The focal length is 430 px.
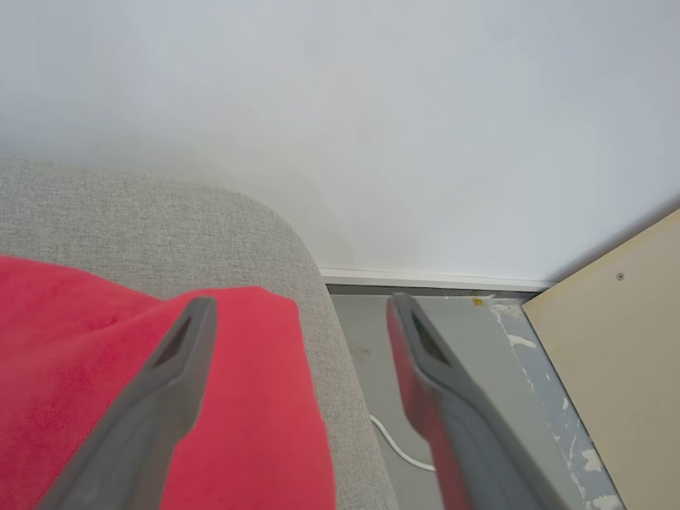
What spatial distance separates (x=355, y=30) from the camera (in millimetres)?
354

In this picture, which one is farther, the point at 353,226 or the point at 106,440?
the point at 353,226

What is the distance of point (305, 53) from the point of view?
1.168ft

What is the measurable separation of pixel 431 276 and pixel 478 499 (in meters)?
0.653

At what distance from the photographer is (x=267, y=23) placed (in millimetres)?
328

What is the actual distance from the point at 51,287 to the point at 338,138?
315 millimetres

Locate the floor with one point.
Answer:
(385, 369)

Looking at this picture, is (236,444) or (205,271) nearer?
(236,444)

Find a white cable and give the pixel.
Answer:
(398, 451)

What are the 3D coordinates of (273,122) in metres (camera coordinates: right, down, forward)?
(-0.061, -0.120, 0.396)

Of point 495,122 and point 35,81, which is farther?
point 495,122

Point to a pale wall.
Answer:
[368,80]

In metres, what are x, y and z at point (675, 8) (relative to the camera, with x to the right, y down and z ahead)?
(0.321, -0.236, 0.431)

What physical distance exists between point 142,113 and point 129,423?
0.341 m

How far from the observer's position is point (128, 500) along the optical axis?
0.057 m

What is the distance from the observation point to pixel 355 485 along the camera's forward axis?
0.187 metres

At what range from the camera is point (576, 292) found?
0.839 m

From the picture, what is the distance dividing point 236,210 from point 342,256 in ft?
0.970

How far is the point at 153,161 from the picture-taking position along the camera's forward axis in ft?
1.266

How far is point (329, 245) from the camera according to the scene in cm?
56.0
